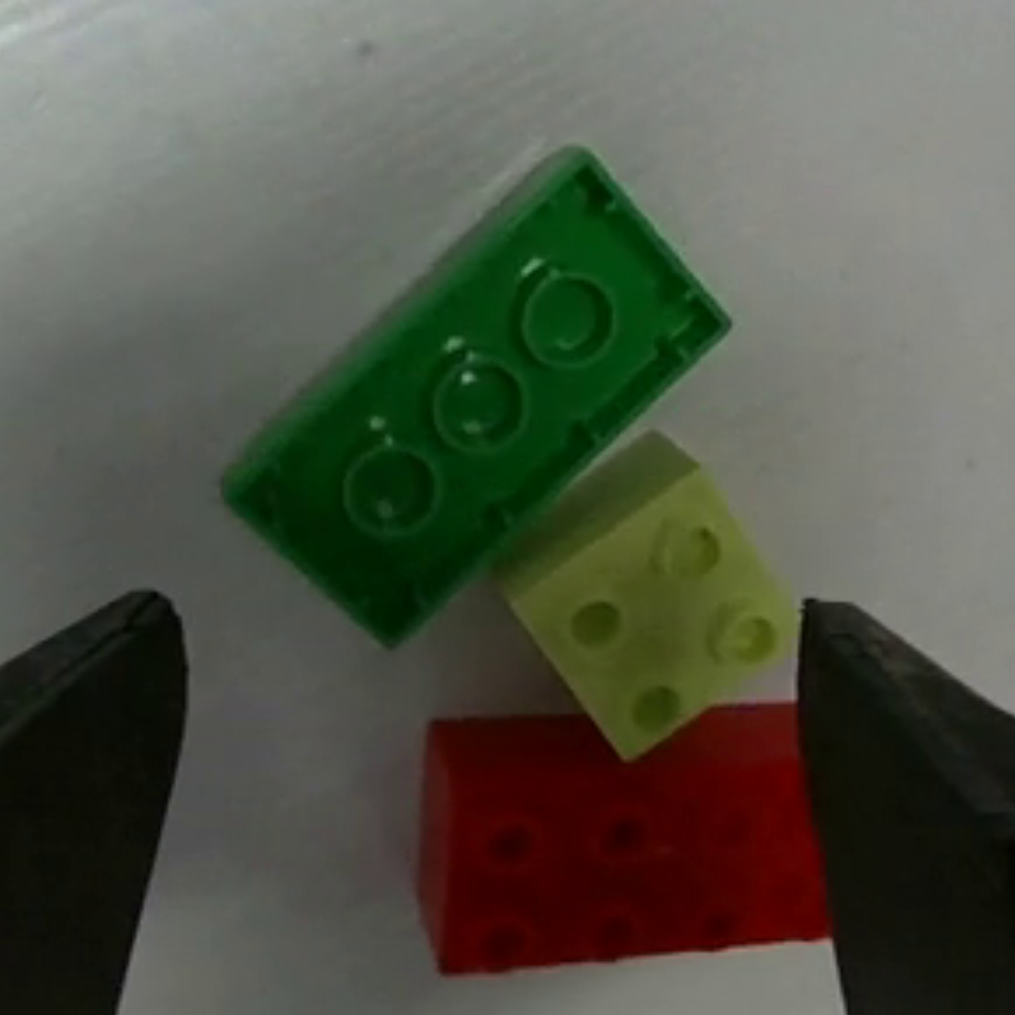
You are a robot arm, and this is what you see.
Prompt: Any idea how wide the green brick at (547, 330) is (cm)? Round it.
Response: About 3 cm, judging by the image.

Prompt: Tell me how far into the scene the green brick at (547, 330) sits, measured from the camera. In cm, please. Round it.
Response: I'd estimate 18 cm.

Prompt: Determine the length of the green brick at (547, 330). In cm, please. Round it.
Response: Approximately 6 cm.

